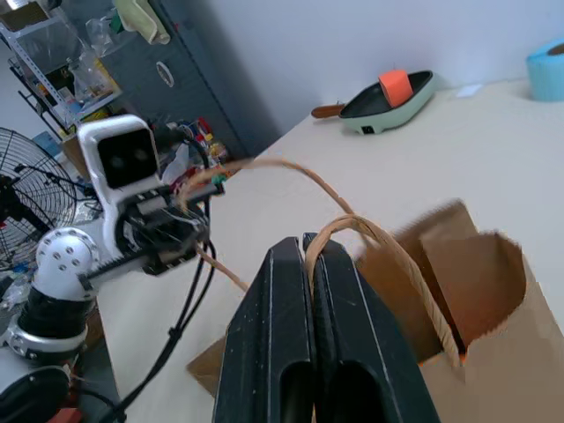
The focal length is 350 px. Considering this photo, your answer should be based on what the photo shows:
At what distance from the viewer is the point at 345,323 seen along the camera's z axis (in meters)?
0.062

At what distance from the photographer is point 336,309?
0.065 metres

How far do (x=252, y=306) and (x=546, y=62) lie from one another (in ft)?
1.983

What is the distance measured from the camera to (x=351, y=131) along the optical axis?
78.5 centimetres

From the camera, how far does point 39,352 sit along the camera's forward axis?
1.012 ft

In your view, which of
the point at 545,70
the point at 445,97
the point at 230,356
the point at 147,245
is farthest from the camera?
the point at 445,97

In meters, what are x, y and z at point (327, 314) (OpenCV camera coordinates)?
(0.009, 0.020, 0.065)

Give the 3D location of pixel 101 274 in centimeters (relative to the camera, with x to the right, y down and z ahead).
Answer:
(-11.8, 4.4, 23.5)

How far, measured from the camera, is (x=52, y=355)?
313mm

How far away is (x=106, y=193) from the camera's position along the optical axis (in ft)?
0.828

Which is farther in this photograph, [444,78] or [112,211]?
[444,78]

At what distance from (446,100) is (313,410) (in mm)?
740

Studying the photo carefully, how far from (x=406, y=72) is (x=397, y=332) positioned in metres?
0.795

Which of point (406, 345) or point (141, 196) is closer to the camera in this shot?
point (406, 345)

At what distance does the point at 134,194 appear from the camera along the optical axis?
25.5cm

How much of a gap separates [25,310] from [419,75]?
75.5 centimetres

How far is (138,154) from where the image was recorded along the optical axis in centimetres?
25.3

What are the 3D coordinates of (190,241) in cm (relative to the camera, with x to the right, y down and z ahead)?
(-6.1, 2.3, 24.8)

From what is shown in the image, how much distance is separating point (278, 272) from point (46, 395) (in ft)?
1.133

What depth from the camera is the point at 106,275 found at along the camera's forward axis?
0.237m

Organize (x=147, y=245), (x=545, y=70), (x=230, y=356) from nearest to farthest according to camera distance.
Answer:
(x=230, y=356), (x=147, y=245), (x=545, y=70)
